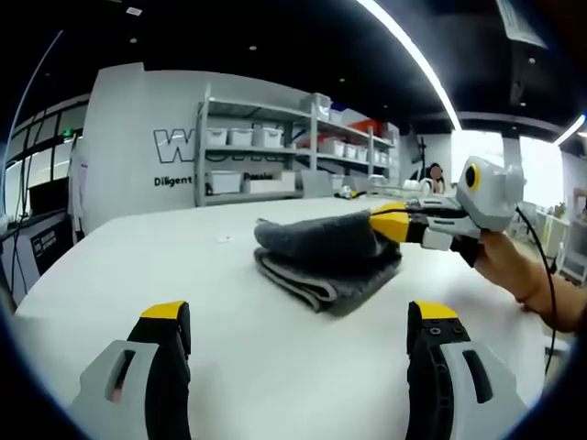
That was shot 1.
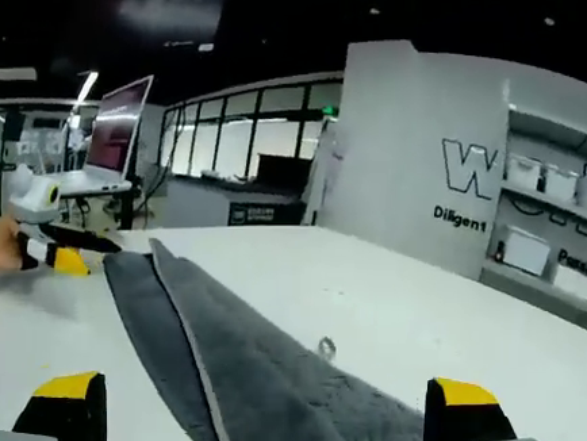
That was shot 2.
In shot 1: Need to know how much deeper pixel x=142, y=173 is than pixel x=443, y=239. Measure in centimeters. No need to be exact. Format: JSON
{"result_cm": 168}
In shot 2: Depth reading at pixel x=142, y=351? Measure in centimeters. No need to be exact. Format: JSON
{"result_cm": 24}
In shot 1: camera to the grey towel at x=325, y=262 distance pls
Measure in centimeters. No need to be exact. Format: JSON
{"result_cm": 25}
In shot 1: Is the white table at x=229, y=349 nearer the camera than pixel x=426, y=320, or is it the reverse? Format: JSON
{"result": "pixel x=426, y=320"}
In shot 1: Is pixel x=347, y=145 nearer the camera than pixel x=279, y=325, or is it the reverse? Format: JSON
{"result": "pixel x=279, y=325"}
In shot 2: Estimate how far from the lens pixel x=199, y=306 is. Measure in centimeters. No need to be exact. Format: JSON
{"result_cm": 35}
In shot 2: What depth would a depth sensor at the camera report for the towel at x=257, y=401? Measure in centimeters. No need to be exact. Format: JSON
{"result_cm": 20}
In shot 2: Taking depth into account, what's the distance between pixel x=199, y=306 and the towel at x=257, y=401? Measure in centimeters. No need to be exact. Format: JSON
{"result_cm": 18}
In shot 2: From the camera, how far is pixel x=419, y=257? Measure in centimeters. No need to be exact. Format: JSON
{"result_cm": 253}
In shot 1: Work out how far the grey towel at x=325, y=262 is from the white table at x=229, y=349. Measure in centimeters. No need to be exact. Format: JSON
{"result_cm": 16}
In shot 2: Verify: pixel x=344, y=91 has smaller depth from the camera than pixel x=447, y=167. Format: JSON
{"result": false}
